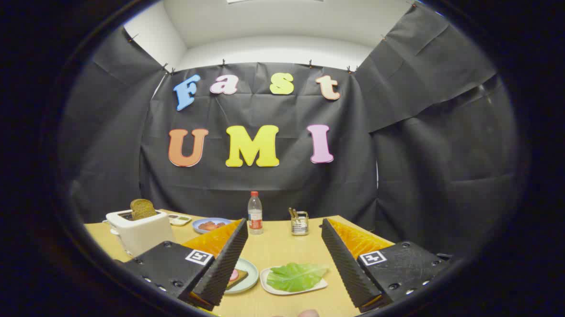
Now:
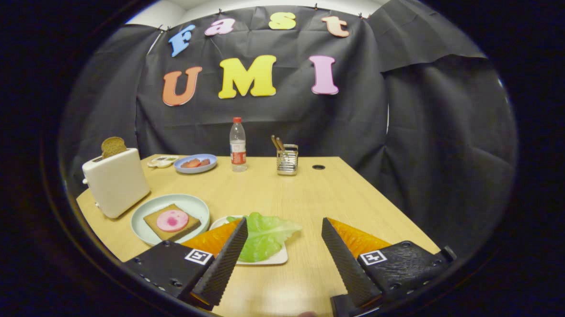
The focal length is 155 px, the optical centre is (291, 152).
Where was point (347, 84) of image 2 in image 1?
[340, 150]
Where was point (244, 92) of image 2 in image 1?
[250, 163]
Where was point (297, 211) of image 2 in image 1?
[321, 262]
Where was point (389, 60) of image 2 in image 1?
[376, 119]
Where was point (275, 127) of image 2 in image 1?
[280, 195]
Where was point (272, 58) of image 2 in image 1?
[275, 129]
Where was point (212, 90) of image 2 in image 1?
[219, 157]
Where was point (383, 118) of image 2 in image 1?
[374, 175]
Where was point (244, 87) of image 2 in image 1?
[250, 157]
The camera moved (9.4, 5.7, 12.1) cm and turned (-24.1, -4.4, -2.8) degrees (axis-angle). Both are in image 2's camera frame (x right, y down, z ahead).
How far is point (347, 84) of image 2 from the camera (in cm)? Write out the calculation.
In image 1: (340, 150)
Lens distortion: too large to triangulate
Depth by eye ~ 85.5 cm
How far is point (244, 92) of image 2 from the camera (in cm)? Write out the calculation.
In image 1: (250, 163)
Lens distortion: too large to triangulate
Depth by eye ~ 84.1 cm
